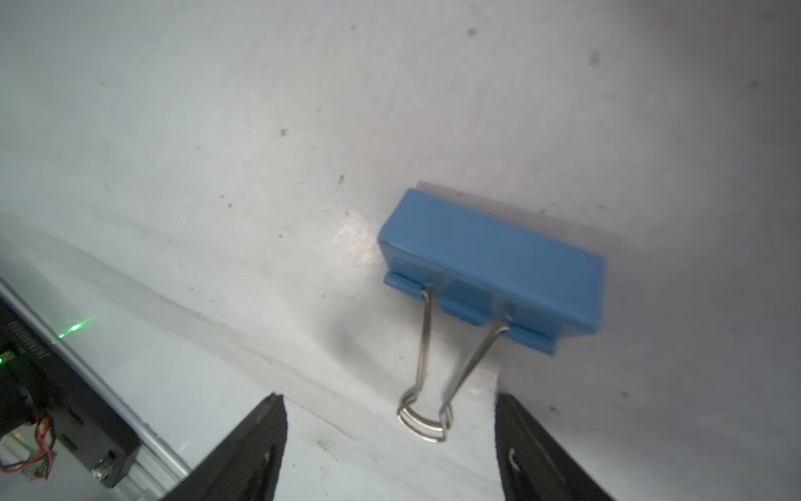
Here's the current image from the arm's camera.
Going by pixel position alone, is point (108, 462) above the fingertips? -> No.
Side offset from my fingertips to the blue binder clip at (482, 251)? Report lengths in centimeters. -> 2.1 centimeters right.
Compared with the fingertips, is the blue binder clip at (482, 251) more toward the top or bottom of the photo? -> Top.
